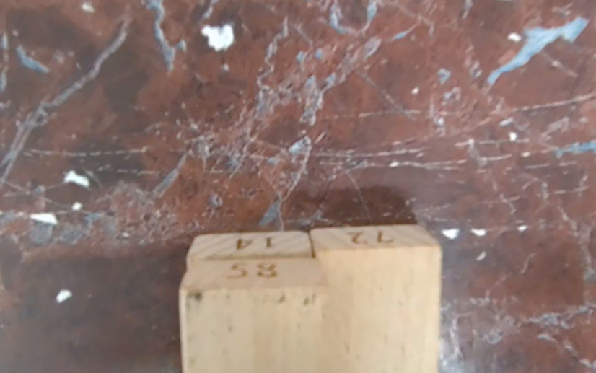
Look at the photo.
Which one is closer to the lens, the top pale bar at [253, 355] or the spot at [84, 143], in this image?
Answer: The top pale bar at [253, 355] is the nearer one.
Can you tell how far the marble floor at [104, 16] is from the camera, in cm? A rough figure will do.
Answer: 10 centimetres.
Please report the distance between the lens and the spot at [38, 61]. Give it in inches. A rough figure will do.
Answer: 4 inches from the camera.
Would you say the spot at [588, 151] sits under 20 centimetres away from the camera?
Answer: Yes
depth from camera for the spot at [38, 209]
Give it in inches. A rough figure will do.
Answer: It's 4 inches away.
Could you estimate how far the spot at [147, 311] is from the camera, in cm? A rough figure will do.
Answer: The camera is 11 centimetres from the spot at [147, 311].
